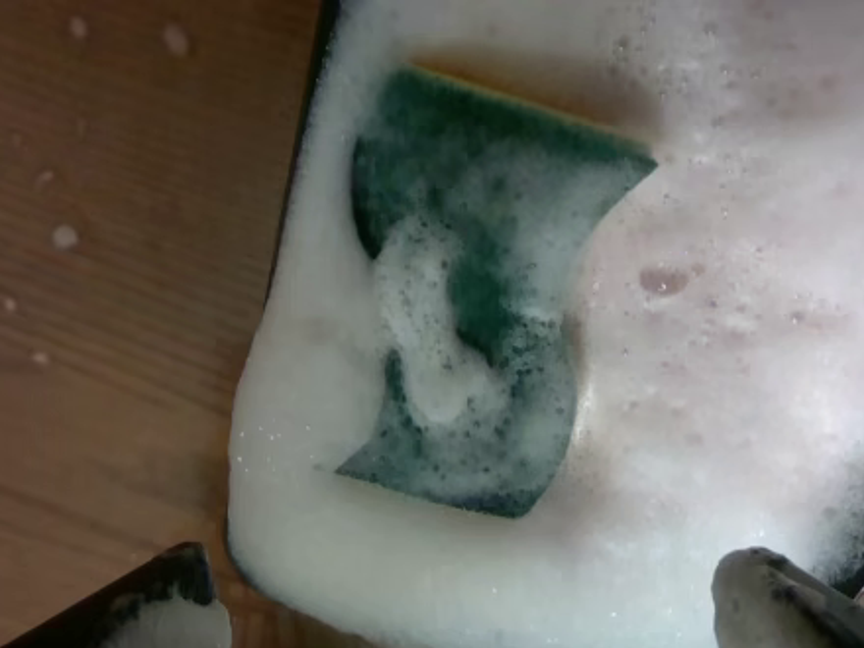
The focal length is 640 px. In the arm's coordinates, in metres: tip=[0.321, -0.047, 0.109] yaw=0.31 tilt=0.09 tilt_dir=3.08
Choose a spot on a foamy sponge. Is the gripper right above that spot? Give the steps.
Foamy sponge: at (491, 177)
Going straight down, the gripper lands at: (495, 355)
Gap right in the image ≈ -0.003 m
Gap up in the image ≈ 0.046 m
Image right, in the arm's axes = (cos(yaw), sin(yaw)) = (cos(0.31), sin(0.31)) = (0.952, 0.305)
Image up, in the arm's axes = (-sin(yaw), cos(yaw)) = (-0.305, 0.952)
Move = gap right * image right + gap up * image up = -0.003 * (0.952, 0.305) + 0.046 * (-0.305, 0.952) = (-0.017, 0.043) m
Goal = tip + move = (0.321, -0.047) + (-0.017, 0.043) = (0.304, -0.004) m
Length of the move = sqrt((-0.017)^2 + 0.043^2) = 0.046 m
Lined up (within 0.02 m)? 0.046 >= 0.02, so no
